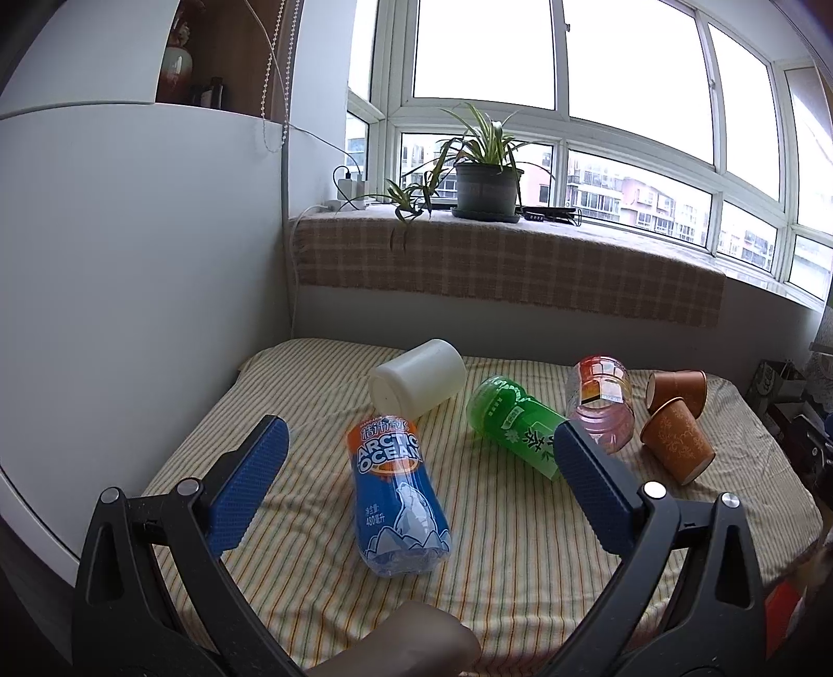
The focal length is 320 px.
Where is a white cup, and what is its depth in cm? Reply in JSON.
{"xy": [417, 375], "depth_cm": 32.8}
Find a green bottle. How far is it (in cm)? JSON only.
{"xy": [513, 425], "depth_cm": 27.8}
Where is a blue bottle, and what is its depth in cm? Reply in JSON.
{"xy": [395, 490], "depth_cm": 19.5}
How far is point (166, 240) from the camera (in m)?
0.294
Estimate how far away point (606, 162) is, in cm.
104.6
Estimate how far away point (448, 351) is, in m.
0.362
